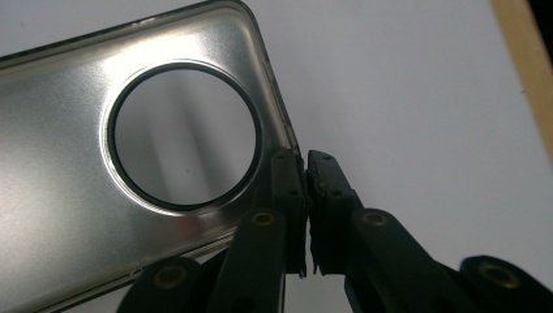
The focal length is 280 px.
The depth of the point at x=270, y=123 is 15.1 cm.
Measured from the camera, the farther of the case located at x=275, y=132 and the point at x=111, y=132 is the case located at x=275, y=132.
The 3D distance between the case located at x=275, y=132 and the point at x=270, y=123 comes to 0.6 cm.
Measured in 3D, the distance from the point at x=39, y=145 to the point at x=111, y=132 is 2.7 cm.
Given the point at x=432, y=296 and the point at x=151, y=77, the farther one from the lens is the point at x=151, y=77.
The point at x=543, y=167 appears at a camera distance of 22.3 cm.
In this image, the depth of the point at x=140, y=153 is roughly 12.7 cm.
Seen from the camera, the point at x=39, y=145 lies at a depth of 11.5 cm.
